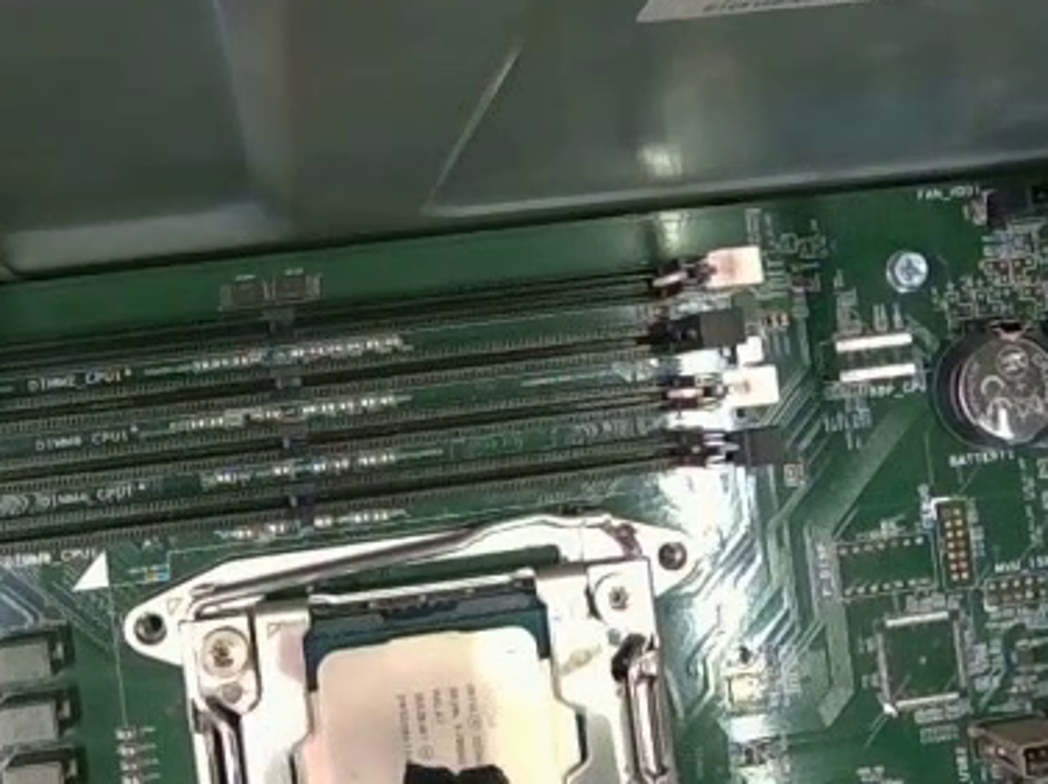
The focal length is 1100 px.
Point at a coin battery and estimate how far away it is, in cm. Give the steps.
Location: (1007, 382)
Edges: (999, 321), (999, 446)
Size in the image = 446 - 321 = 125 px
True size ≈ 2.3 cm
Distance = focal length × true size / size in the image = 1100 × 2.3 / 125 = 20.2 cm
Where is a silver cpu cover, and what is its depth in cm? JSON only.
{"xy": [234, 732], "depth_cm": 18.8}
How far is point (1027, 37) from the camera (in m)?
0.125
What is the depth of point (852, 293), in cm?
20.6
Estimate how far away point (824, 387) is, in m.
0.205
